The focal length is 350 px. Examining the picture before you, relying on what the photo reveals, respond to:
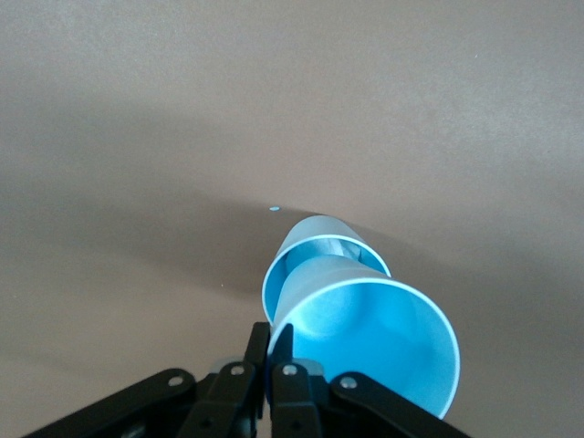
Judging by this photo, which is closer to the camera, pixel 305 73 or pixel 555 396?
pixel 305 73

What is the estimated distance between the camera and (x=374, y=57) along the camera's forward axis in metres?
0.243

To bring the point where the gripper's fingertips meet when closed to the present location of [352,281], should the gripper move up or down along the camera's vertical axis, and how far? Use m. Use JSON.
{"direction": "up", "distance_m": 0.040}

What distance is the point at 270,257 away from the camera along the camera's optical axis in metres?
0.286

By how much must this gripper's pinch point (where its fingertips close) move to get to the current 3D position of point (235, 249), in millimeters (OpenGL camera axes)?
(-37, 41, -121)

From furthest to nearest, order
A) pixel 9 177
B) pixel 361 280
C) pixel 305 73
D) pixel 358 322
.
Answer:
1. pixel 9 177
2. pixel 305 73
3. pixel 358 322
4. pixel 361 280

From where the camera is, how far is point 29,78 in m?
0.253

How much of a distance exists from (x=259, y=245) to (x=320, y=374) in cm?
16.5

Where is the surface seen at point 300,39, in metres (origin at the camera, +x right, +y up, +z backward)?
(0.004, 0.126, -0.241)

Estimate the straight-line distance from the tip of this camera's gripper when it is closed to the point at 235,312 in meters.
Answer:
0.143

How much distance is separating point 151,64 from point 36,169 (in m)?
0.123

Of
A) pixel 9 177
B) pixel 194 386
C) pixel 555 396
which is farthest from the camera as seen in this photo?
pixel 555 396

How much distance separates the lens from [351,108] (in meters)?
0.253

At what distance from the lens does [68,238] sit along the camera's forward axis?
28.6 centimetres

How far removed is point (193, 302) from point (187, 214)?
77 millimetres

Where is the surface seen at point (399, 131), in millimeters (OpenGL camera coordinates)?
(76, 66, -257)

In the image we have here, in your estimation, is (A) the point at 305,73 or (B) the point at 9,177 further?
(B) the point at 9,177

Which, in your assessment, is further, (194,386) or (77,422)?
(194,386)

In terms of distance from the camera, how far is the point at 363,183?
0.268 meters

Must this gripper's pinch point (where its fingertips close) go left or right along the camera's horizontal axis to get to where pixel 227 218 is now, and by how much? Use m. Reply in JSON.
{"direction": "left", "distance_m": 0.042}

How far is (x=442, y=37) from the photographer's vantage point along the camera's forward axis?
239 millimetres

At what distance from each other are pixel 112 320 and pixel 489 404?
347 mm

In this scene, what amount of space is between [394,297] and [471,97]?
0.516 feet

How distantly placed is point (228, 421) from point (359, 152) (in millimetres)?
212

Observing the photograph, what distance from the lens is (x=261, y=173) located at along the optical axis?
0.267 m

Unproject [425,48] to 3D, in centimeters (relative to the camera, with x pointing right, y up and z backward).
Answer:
(9.0, 12.0, -24.1)

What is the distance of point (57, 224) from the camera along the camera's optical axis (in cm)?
28.3
